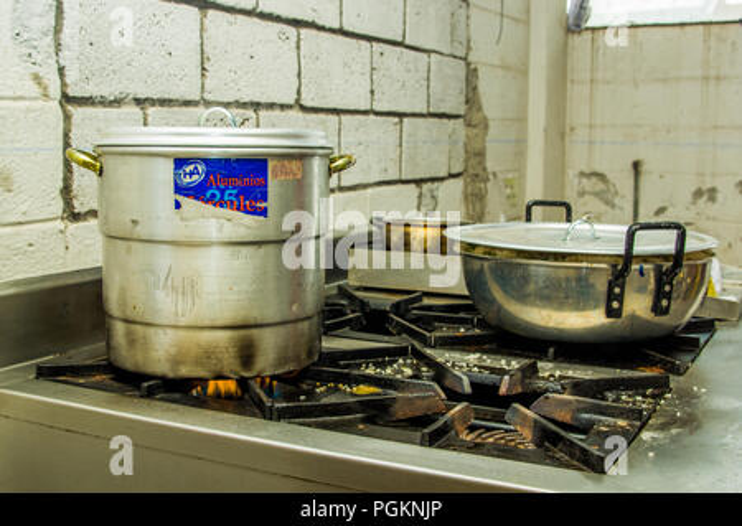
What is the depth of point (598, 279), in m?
1.056
